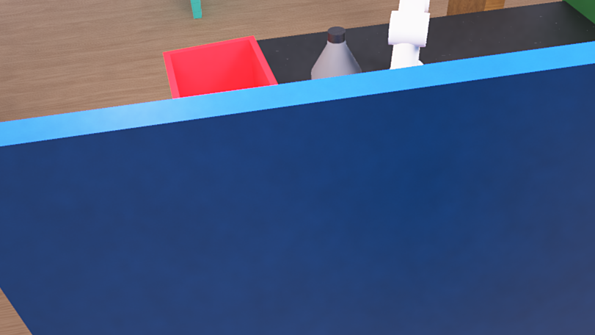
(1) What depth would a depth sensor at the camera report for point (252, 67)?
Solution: Estimated at 48.1 inches.
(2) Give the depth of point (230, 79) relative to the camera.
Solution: The depth is 48.3 inches.
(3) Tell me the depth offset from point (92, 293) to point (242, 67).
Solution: 34.8 inches more distance.
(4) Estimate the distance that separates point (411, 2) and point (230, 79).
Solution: ~19.6 inches
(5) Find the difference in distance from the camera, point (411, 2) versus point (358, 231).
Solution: Point (411, 2) is 20.6 inches farther back.
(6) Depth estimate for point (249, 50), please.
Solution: Approximately 46.9 inches.
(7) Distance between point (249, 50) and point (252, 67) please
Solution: Roughly 1.8 inches.
